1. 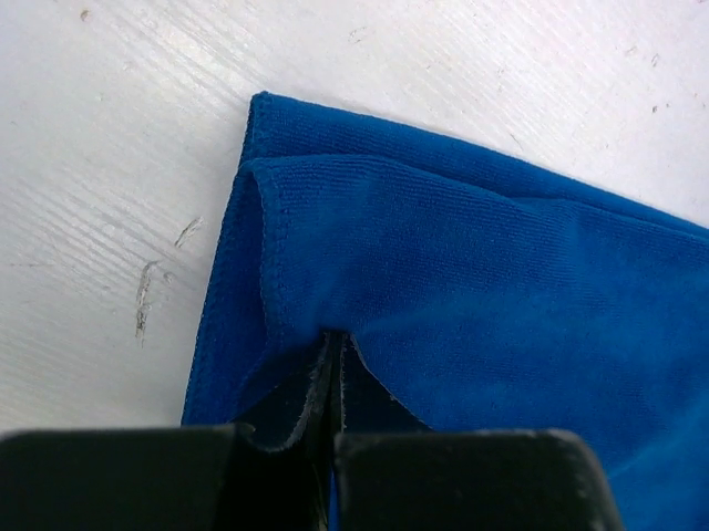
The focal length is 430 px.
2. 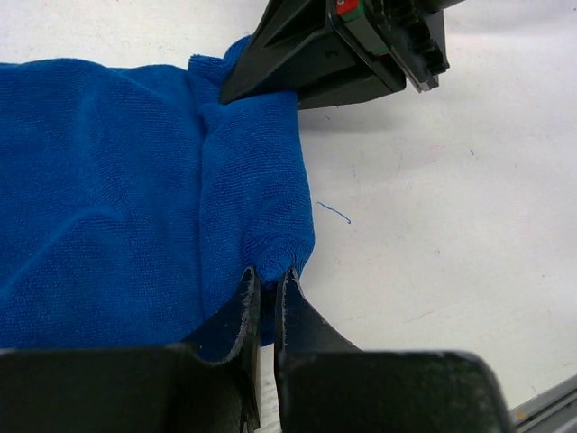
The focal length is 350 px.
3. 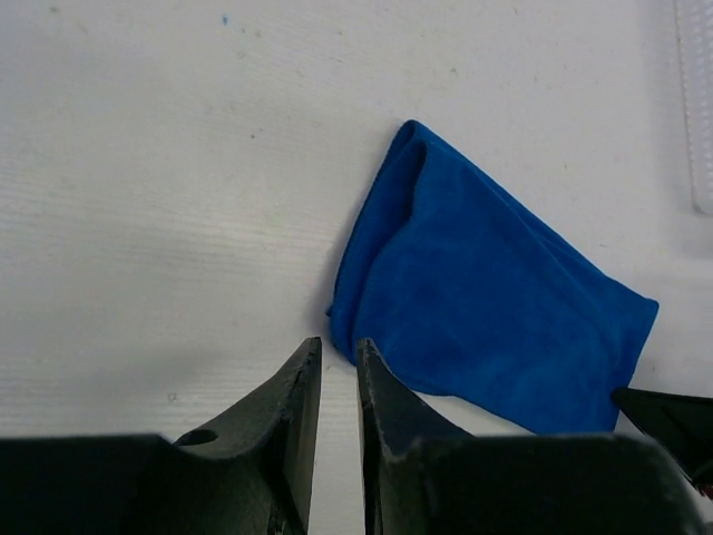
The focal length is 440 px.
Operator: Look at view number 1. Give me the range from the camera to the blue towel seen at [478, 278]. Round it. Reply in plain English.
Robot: The estimated depth of the blue towel seen at [478, 278] from the camera is 15 cm.
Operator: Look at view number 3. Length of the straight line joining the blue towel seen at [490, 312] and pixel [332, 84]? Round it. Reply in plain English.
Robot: As the crow flies, the blue towel seen at [490, 312] to pixel [332, 84] is 18 cm.
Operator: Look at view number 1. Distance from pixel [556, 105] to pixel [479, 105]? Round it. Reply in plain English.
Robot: Pixel [556, 105] lies at a distance from pixel [479, 105] of about 3 cm.
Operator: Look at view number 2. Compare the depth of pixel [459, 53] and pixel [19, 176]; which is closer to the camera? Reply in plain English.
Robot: Comparing pixel [459, 53] and pixel [19, 176], the smaller distance from the camera belongs to pixel [19, 176].
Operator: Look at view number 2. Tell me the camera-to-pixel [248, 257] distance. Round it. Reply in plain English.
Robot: Seen from the camera, pixel [248, 257] lies at a depth of 14 cm.
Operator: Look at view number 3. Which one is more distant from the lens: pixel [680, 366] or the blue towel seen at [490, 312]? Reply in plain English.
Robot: Comparing how far pixel [680, 366] and the blue towel seen at [490, 312] are from the camera, the farther is pixel [680, 366].
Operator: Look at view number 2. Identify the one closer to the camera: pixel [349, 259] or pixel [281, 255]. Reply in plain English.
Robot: Of pixel [349, 259] and pixel [281, 255], the camera is closer to pixel [281, 255].
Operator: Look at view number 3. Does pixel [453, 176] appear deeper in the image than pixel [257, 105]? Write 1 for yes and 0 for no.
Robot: 1
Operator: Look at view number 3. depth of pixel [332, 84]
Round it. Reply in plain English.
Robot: Pixel [332, 84] sits 26 cm from the camera.
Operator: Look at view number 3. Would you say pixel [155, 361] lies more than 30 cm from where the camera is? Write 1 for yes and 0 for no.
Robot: 0
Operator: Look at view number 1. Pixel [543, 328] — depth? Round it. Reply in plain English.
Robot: The depth of pixel [543, 328] is 17 cm.
